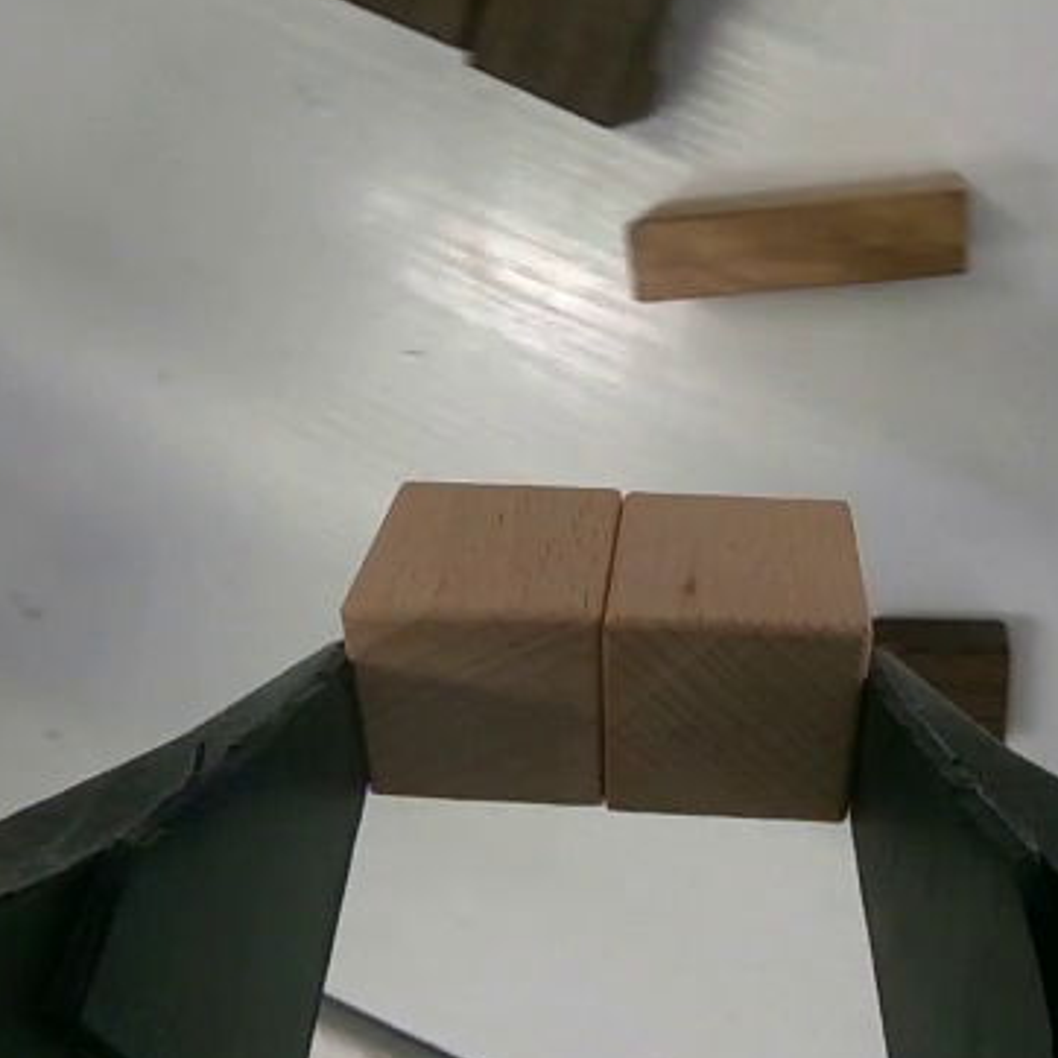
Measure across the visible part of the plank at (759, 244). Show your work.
Real size ≈ 5.9 cm
Endpoints: (631, 259), (968, 221)
Size in the image = √((968 - 631)² + (259 - 221)²) = 339 px
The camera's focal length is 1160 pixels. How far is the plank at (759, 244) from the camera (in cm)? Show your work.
Depth = focal length · real size / size in the image = 1160 · 5.9 / 339 = 20.2 cm
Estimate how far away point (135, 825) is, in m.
0.09
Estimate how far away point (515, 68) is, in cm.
20.0
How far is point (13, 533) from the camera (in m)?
0.30
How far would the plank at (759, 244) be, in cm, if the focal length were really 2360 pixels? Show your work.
Depth = focal length · real size / size in the image = 2360 · 5.9 / 339 = 41.1 cm
